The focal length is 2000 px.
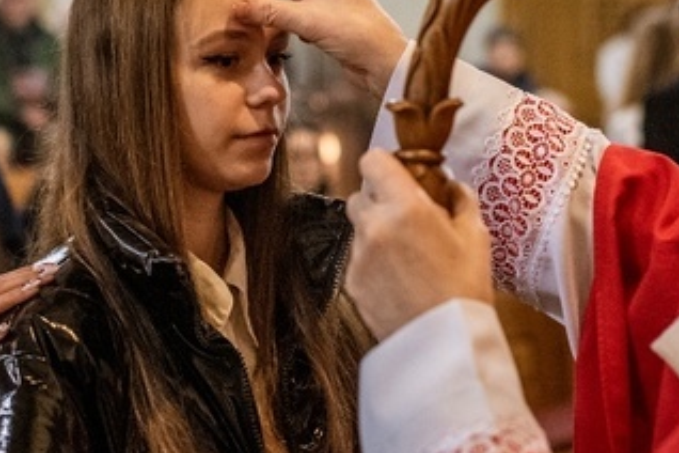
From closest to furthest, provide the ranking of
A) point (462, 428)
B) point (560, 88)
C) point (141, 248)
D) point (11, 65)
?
point (462, 428) → point (141, 248) → point (11, 65) → point (560, 88)

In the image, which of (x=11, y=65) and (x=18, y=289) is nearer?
(x=18, y=289)

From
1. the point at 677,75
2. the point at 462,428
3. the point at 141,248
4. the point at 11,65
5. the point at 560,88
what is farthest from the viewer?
the point at 560,88

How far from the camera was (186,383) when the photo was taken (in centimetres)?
211

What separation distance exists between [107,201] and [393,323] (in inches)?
19.8

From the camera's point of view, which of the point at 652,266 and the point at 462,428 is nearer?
the point at 462,428

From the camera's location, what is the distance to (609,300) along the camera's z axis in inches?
90.8

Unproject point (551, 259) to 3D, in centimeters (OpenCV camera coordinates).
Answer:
(25, 4, 242)

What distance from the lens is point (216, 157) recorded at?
7.27 feet

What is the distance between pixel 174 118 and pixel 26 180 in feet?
15.3

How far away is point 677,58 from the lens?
17.8ft

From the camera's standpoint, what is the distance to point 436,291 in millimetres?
1765

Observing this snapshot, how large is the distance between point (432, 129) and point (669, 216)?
621 millimetres

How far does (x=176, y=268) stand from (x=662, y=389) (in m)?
0.52

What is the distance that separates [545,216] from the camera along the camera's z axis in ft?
7.95

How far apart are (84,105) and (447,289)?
643 mm

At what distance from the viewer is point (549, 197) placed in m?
2.43

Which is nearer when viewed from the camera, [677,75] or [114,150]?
[114,150]

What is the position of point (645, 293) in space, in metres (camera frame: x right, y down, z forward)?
(0.34, 0.07, 2.27)

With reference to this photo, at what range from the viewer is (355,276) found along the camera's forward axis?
1.80m

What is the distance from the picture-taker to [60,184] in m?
2.30

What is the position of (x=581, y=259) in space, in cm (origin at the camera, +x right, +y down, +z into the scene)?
(29, 4, 242)

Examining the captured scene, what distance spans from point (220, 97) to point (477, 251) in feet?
1.67
